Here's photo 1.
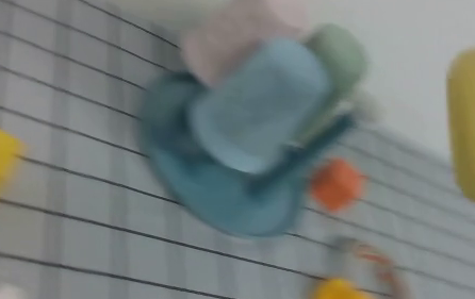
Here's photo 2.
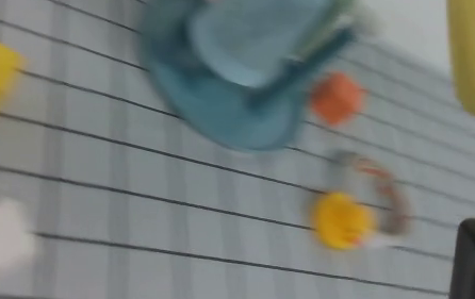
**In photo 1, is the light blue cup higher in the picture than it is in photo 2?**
no

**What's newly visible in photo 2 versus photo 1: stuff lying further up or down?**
down

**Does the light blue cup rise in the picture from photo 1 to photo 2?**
yes

